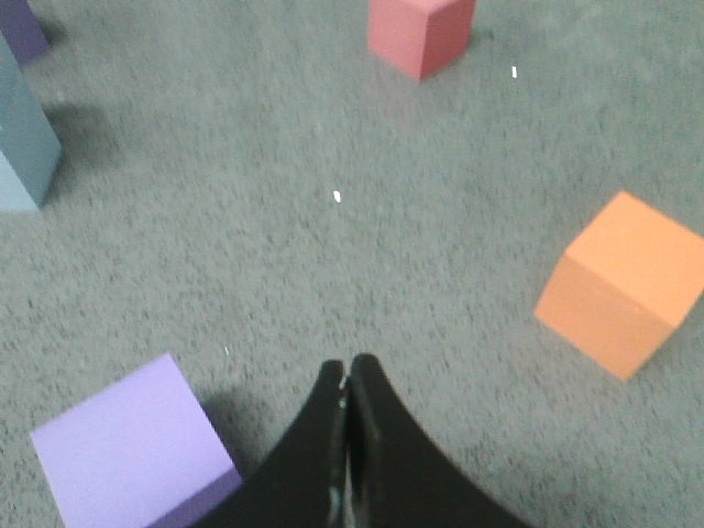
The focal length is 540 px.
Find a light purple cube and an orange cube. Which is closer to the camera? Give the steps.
Light purple cube: at (135, 457), depth ≈ 21.4 cm
Orange cube: at (627, 283), depth ≈ 26.7 cm
Comparison: 21.4 < 26.7
Closer: light purple cube
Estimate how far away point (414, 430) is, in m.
0.085
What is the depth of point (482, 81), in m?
0.459
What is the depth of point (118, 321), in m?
0.317
